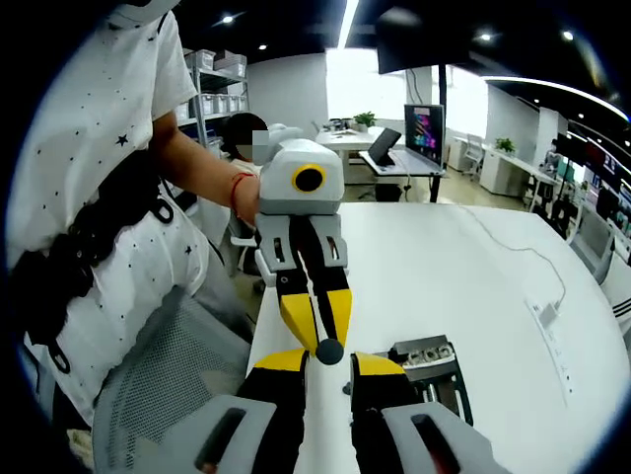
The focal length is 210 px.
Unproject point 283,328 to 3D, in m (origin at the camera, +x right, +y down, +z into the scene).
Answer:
(-0.066, 0.126, 0.321)

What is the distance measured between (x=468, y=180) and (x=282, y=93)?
150.05 inches

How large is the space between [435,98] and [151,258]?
15.540 feet

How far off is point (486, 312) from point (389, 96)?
4.283m

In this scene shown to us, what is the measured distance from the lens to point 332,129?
2620mm

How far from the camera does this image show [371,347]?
11.25 inches

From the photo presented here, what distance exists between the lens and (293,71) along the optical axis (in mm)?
2861

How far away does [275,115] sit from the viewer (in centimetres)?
341.9

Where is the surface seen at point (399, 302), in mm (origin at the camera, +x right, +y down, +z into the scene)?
(134, 91, 348)

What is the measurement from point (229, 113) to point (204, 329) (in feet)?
8.169

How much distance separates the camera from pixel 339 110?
3.360 meters

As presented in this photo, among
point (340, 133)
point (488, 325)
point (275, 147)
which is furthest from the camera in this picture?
point (340, 133)

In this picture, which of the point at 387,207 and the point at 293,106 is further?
the point at 293,106

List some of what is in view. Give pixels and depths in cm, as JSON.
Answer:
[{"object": "stopper", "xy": [327, 350], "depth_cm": 12.7}]

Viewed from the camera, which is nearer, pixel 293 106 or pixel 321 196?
pixel 321 196

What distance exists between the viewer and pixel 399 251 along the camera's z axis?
45.8 cm

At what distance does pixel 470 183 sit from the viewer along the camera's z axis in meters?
2.796

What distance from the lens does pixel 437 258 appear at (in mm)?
432
